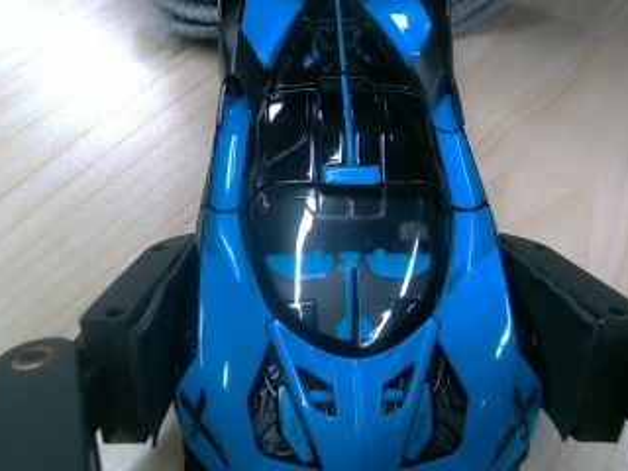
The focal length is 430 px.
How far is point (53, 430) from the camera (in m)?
0.050
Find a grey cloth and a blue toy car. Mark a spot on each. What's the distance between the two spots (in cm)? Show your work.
Grey cloth: pixel (197, 22), depth ≈ 15.4 cm
Blue toy car: pixel (356, 369), depth ≈ 6.8 cm
Gap across the image ≈ 10.9 cm
Depth gap = 15.4 - 6.8 = 8.6 cm
Straight-line distance = √(gap across the image² + depth gap²) = √(10.9² + 8.6²) = 13.9 cm
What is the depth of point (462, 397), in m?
0.068
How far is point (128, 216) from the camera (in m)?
0.121
